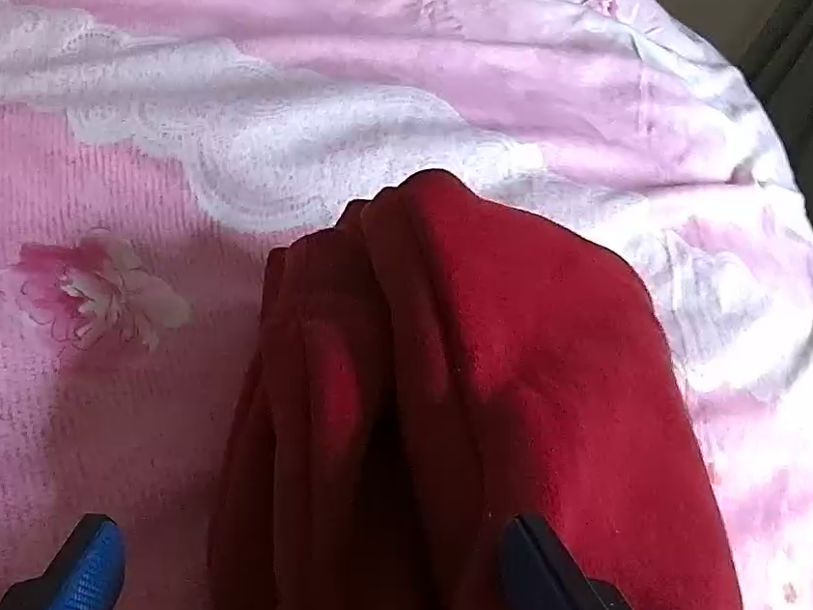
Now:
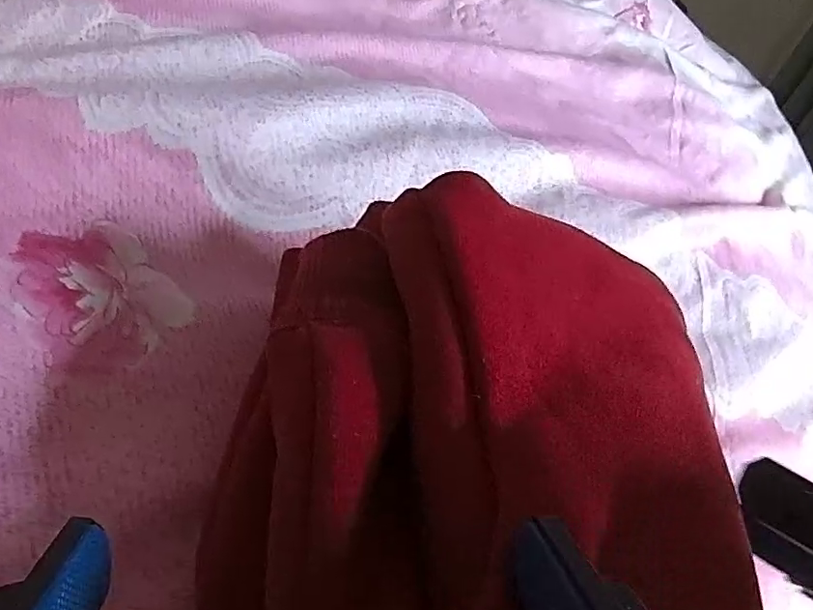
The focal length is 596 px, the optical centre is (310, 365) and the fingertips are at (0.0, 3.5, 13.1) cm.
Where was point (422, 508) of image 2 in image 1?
[405, 484]
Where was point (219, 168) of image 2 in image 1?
[204, 174]
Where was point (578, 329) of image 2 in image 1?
[550, 314]
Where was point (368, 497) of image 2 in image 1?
[363, 477]
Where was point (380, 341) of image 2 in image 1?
[365, 334]
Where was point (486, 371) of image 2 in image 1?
[465, 358]
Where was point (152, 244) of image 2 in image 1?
[145, 249]
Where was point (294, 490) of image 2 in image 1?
[294, 475]
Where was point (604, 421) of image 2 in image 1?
[578, 400]
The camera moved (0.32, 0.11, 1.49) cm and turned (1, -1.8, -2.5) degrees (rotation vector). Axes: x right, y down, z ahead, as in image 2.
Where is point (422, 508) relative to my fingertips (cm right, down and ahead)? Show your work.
In image 1: (405, 484)
Lens distortion: small
Corrected for the turn = (405, 484) rotated by (-1, 1.8, 2.5) degrees = (419, 500)
Disparity in y = 500 - 508 = -8 px, too small to triangulate
Estimated depth ≈ 13.1 cm
Right of the camera = (x - centre x) · depth / focal length = (422 - 310) · 13.1 / 596 = 2.5 cm
Down from the camera = (y - centre y) · depth / focal length = (508 - 365) · 13.1 / 596 = 3.1 cm
From the fingertips = (right, down, depth) - fingertips = (2.5, 3.1, 13.1) - (0.0, 3.5, 13.1) = (2.5, -0.4, 0.0) cm
Would closing now pinch that exact spot? maybe
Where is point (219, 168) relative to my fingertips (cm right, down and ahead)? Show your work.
In image 1: (204, 174)
Lens distortion: small
Corrected for the turn = (204, 174) rotated by (-1, 1.8, 2.5) degrees = (232, 182)
Disparity in y = 182 - 168 = 14 px
Pixels from centre = 182 - 365 = -183 px
Depth = (focal length · move down - pixels from centre · move ahead) / disparity = (596 · 0.11 - (-183) · 1.49) / 14 = (65.56 - (-272.67)) / 14 = 338.23 / 14 = 24.2 cm
Right of the camera ≈ -3.9 cm
Down from the camera ≈ -8.4 cm
From the fingertips = (right, down, depth) - fingertips = (-3.9, -8.4, 24.2) - (0.0, 3.5, 13.1) = (-3.9, -11.9, 11.1) cm
Would closing now pinch that exact spot? no
